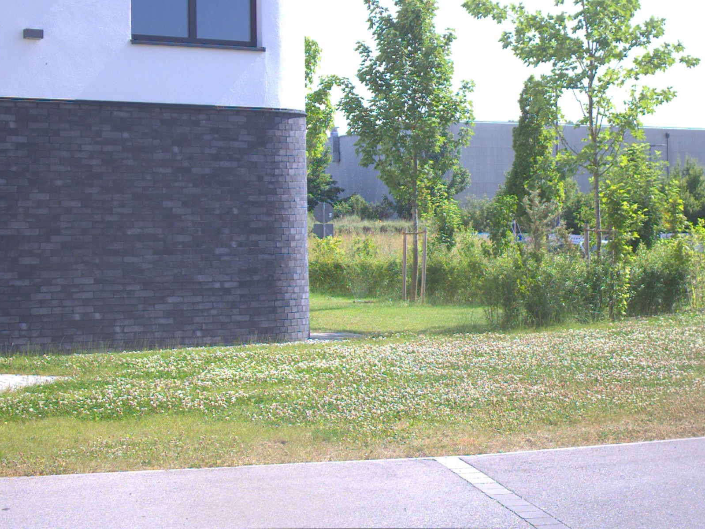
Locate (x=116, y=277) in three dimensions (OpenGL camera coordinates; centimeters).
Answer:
(-273, -15, -1748)

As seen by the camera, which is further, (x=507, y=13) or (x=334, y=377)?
(x=507, y=13)

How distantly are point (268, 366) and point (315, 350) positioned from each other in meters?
2.45

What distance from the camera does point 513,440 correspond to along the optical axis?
1038cm

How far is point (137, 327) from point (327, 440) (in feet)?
25.7

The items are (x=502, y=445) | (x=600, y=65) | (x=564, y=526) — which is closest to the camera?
(x=564, y=526)

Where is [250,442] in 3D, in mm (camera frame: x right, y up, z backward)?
(-686, -1194, -10219)

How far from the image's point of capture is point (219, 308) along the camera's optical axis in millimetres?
18145

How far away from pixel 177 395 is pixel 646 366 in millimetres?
4289

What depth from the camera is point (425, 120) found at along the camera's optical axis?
27623mm

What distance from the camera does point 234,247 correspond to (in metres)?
18.3

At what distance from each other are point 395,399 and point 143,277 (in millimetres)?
6460

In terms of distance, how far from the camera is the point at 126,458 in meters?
9.72

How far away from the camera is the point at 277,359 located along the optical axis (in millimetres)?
15483

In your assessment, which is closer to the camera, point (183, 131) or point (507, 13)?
point (183, 131)

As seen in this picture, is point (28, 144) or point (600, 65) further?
point (600, 65)

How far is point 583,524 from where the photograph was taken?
25.5 ft

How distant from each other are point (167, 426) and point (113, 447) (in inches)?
40.8

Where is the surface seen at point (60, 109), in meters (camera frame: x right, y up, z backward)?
(-3.31, 1.75, -17.17)

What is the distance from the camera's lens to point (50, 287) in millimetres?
17124

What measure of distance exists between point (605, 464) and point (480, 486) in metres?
1.02

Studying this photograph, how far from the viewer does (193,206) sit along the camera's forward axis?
59.0 ft

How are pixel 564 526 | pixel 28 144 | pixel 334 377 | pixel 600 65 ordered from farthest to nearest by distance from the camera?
pixel 600 65
pixel 28 144
pixel 334 377
pixel 564 526
